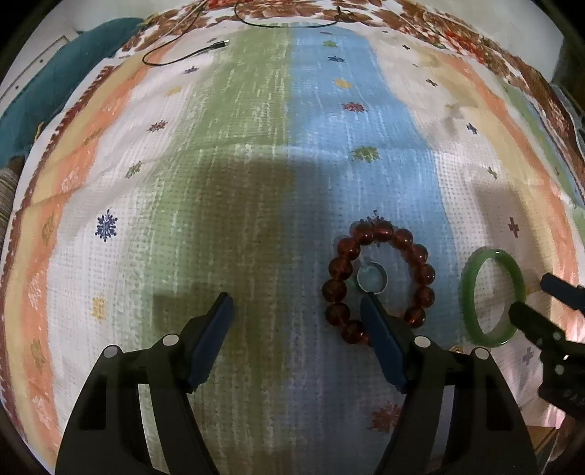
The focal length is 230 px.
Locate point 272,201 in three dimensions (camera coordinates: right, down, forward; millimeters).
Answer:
(-15, -24, 137)

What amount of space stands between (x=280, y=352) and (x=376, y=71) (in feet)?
0.993

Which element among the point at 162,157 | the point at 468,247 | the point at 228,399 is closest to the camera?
the point at 228,399

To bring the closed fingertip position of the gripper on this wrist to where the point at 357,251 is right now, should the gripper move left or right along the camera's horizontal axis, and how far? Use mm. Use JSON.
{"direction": "right", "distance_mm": 35}

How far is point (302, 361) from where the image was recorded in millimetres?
104

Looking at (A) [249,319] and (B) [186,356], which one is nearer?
(B) [186,356]

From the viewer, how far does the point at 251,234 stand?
129 millimetres

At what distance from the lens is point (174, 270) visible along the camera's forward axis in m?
0.116

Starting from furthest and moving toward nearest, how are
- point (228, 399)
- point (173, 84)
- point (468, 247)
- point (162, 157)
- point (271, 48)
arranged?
point (271, 48) → point (173, 84) → point (162, 157) → point (468, 247) → point (228, 399)

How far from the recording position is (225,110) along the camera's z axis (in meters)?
0.170

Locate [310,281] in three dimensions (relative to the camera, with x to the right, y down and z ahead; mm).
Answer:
(8, 22, 121)

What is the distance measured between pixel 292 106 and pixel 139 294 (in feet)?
0.610

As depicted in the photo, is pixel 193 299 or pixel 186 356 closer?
pixel 186 356

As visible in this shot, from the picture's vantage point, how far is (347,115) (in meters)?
0.167

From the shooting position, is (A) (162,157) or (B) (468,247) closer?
(B) (468,247)

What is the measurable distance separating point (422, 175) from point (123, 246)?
218mm

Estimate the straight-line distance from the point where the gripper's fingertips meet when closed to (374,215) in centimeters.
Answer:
7.1

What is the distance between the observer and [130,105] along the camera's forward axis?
0.188 m

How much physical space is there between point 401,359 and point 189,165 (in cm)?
16.9

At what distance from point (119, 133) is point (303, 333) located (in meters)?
0.265

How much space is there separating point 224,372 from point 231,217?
90mm

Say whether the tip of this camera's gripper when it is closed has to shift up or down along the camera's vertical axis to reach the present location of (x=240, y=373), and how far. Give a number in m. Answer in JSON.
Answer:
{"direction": "down", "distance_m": 0.034}

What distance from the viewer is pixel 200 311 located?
11.0 centimetres

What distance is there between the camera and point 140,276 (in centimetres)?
11.3

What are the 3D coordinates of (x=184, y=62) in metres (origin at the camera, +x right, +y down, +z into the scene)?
(-0.160, -0.257, 0.216)

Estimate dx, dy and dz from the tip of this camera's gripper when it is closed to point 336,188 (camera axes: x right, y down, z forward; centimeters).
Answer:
(2.6, -6.9, 1.0)

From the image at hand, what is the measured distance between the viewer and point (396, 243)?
0.128 meters
